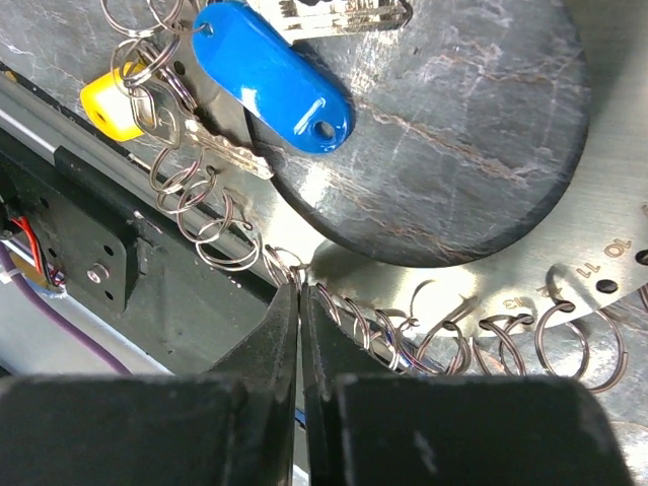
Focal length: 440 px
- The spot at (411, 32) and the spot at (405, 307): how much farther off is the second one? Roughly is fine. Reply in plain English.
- Taking the spot at (411, 32) as the reference, the spot at (405, 307) is farther away by 5 cm.
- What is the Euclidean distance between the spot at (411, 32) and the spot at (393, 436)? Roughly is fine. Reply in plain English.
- As the crow flies, the spot at (411, 32) to the spot at (393, 436) is 9 cm.
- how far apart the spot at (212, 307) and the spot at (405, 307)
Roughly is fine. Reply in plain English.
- The segment joining the spot at (212, 307) and the spot at (405, 307) has a length of 10 cm.
